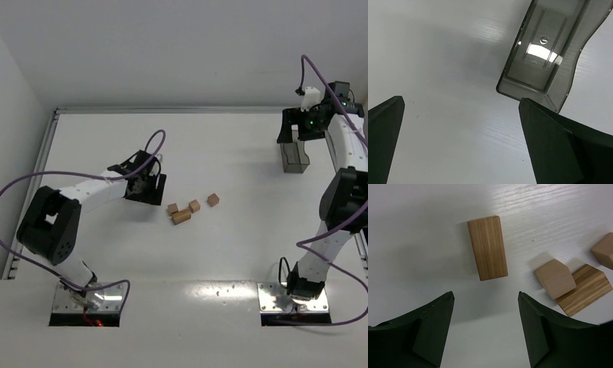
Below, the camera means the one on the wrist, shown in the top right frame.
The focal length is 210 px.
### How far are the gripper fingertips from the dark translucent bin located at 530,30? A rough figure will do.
~8 in

